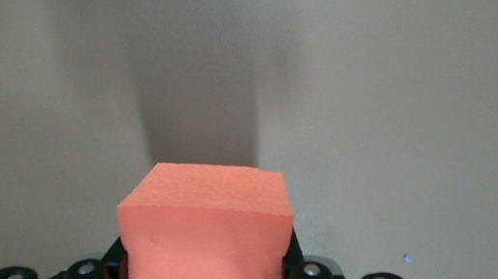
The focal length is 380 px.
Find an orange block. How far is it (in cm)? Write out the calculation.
Pixel: (207, 228)
Edge pixels: (126, 248), (286, 248)
Size in the image = 286 - 126 = 160 px
Physical size ≈ 5.5 cm
Depth = focal length · physical size / size in the image = 380 · 5.5 / 160 = 13.1 cm
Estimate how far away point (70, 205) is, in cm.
24.0
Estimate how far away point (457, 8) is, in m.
0.221
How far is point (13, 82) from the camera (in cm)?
23.1
